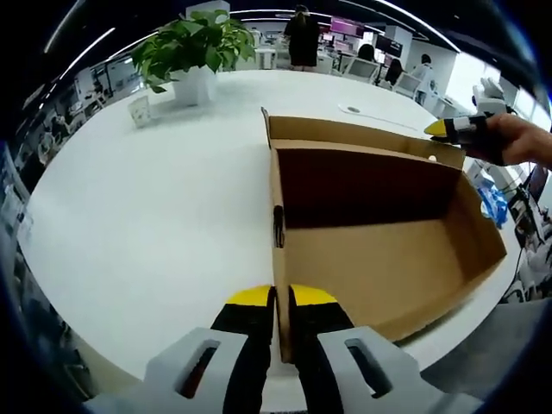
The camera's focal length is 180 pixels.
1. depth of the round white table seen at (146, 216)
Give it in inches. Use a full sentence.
The round white table seen at (146, 216) has a depth from the camera of 8.0 in.
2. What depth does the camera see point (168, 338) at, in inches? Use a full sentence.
The z-distance from the camera to point (168, 338) is 4.6 in.
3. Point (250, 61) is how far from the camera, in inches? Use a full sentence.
From the viewpoint of this photo, point (250, 61) is 88.0 in away.
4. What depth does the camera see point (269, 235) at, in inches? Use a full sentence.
The z-distance from the camera to point (269, 235) is 7.9 in.
